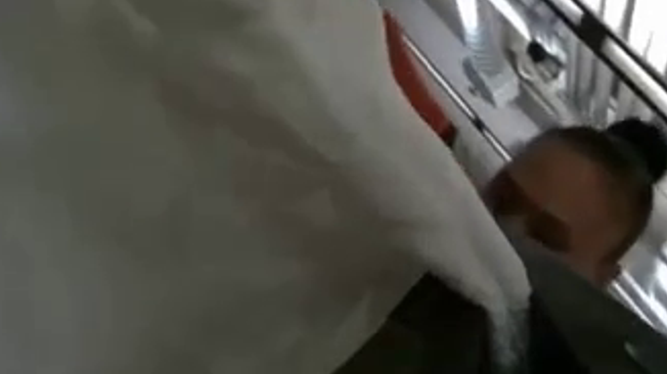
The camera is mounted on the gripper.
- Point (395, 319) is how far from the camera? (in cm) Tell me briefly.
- 7.5 centimetres from the camera.
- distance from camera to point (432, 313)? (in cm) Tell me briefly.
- About 7.5 centimetres from the camera.
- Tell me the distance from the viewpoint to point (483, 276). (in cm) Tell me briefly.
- About 8.3 centimetres.
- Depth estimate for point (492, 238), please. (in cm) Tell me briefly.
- About 8.8 centimetres from the camera.
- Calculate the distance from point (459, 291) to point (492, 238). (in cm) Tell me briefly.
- It's about 1.1 centimetres.
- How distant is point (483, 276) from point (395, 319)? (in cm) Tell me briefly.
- That's roughly 1.5 centimetres.
